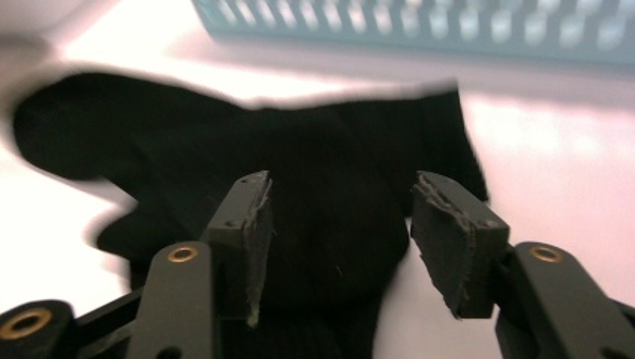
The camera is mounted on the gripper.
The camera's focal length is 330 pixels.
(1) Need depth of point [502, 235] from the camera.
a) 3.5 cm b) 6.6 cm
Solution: b
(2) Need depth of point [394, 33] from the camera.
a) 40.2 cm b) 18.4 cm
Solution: b
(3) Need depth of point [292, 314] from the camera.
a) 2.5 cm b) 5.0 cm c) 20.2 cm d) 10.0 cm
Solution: d
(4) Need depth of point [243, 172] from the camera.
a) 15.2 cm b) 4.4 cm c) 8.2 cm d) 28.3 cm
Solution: a
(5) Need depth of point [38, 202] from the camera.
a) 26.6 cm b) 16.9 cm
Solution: b
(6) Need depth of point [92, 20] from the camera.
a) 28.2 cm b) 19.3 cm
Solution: a
